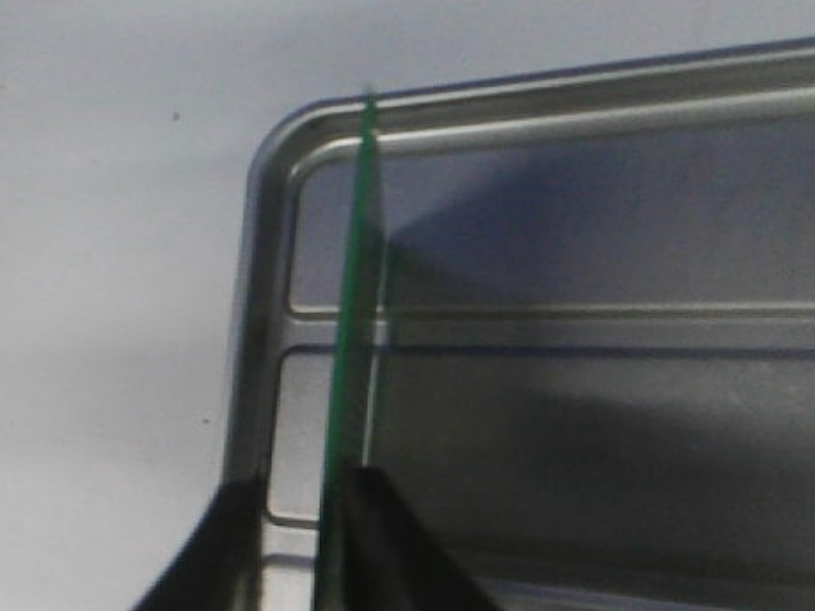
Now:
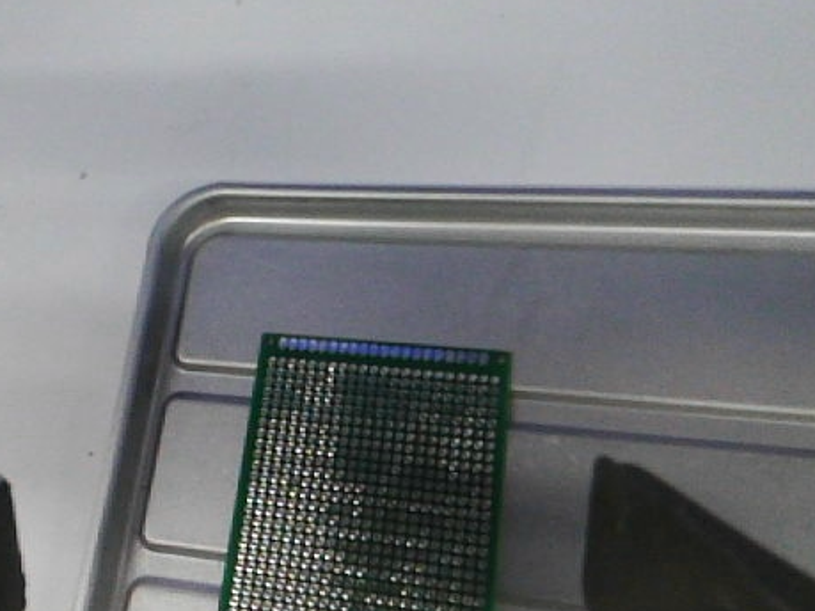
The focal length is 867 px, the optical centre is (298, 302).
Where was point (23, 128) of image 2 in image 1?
[111, 74]
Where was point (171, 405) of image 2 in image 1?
[287, 361]
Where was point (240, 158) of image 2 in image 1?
[344, 72]
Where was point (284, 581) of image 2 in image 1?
hidden
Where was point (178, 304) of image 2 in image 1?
[286, 246]
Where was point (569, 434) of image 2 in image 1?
[786, 359]
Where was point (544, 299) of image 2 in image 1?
[738, 191]
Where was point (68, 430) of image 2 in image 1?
[180, 396]
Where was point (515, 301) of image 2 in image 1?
[699, 197]
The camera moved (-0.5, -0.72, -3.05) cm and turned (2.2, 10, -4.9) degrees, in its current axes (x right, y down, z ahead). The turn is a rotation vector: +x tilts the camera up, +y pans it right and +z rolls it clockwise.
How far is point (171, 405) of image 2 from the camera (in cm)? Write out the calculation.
Same point in image 1: (287, 361)
Lens distortion: small
With the camera's turn undone = (287, 361) rotated by (-2.2, -10, 4.9) degrees = (127, 388)
Disparity in x = 127 − 171 = -44 px
Pixels from centre = 127 − 298 = -171 px
Depth = (focal length × move right − pixels from centre × move ahead) / disparity = (867 × (-0.5) − (-171) × (-3.05)) / (-44) = (-433.5 − 521.55) / (-44) = -955.05 / (-44) = 21.7 cm
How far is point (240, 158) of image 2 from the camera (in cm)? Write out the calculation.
Same point in image 1: (344, 72)
Lens distortion: small
With the camera's turn undone = (344, 72) rotated by (-2.2, -10, 4.9) degrees = (211, 105)
Disparity in y = 105 − 158 = -53 px
Pixels from centre = 105 − 302 = -197 px
Depth = (focal length × move down − pixels from centre × move ahead) / disparity = (867 × (-0.72) − (-197) × (-3.05)) / (-53) = (-624.24 − 600.85) / (-53) = -1225.09 / (-53) = 23.1 cm
